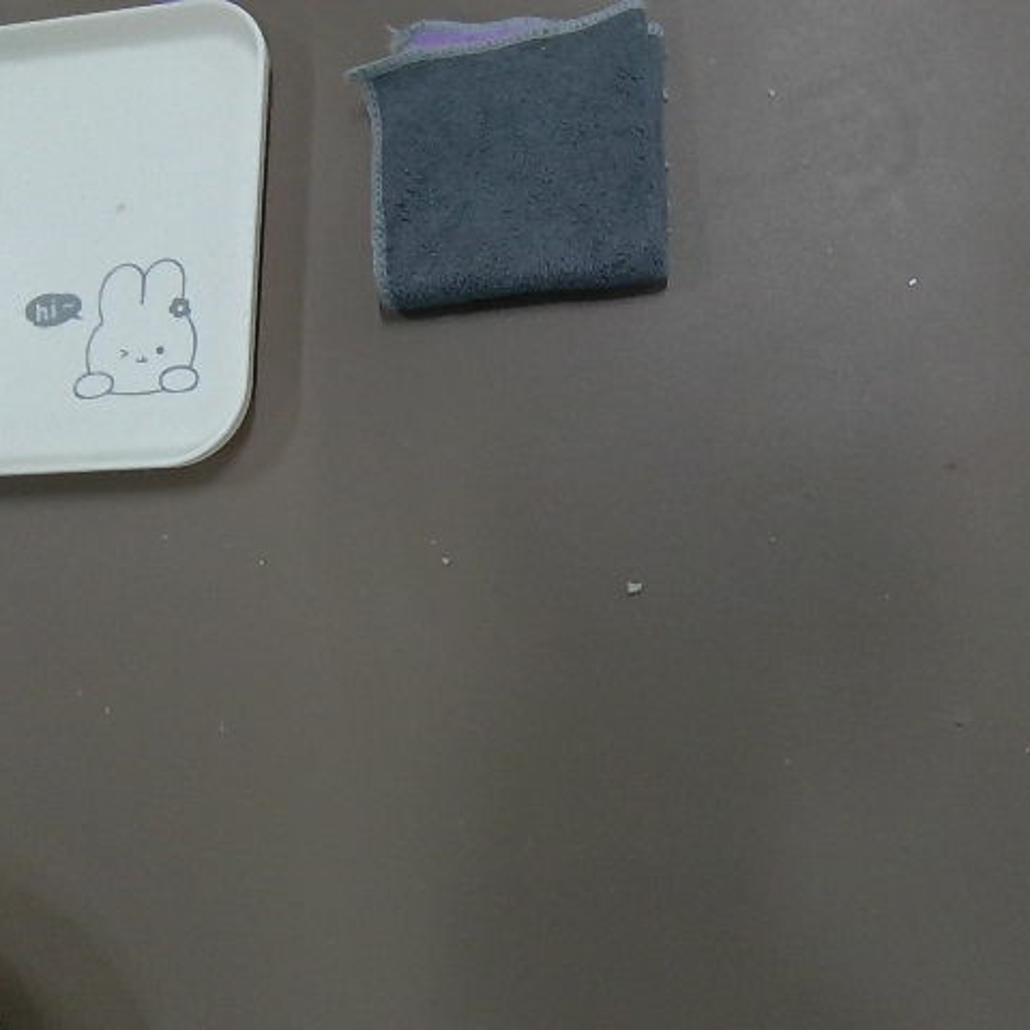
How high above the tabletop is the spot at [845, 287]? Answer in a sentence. It's 0 mm up.
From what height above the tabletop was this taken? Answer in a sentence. It's 380 mm up.
